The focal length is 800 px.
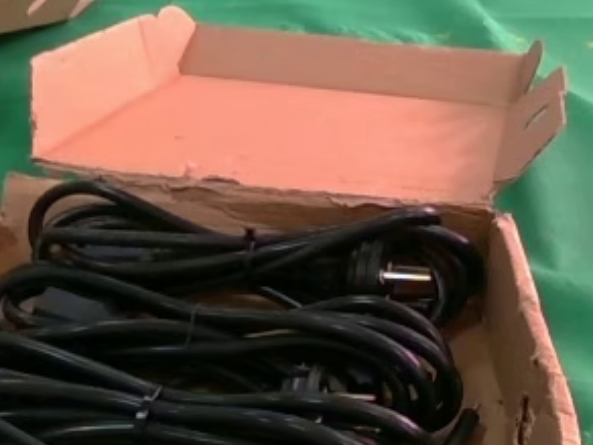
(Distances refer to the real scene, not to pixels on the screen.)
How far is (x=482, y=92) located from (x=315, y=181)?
15.1 centimetres

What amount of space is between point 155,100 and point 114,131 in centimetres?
5.5

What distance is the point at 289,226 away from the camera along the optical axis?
367 millimetres

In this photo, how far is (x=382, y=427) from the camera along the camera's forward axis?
263 millimetres

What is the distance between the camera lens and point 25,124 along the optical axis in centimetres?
49.4

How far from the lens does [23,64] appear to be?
55.7cm

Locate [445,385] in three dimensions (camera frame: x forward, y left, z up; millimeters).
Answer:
(290, -54, -58)

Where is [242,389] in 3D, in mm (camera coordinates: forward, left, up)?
(309, 20, -62)

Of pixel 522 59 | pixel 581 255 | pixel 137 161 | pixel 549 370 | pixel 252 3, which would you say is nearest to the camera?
pixel 549 370

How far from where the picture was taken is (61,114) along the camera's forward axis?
427mm

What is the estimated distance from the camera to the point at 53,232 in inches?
13.86

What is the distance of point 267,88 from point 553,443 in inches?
13.13

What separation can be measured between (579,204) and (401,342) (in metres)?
0.167

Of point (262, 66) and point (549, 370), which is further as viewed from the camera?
point (262, 66)

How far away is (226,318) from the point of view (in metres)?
0.313

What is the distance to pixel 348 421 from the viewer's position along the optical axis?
263 mm

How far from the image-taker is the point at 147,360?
0.317 metres

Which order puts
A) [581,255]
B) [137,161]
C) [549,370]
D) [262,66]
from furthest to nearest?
[262,66]
[137,161]
[581,255]
[549,370]

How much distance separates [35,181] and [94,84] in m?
0.090

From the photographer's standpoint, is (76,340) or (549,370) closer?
(549,370)

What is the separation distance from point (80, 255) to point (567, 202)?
0.796ft

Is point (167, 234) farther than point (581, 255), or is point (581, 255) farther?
point (581, 255)

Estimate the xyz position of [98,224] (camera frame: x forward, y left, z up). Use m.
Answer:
(0.363, 0.088, 0.000)
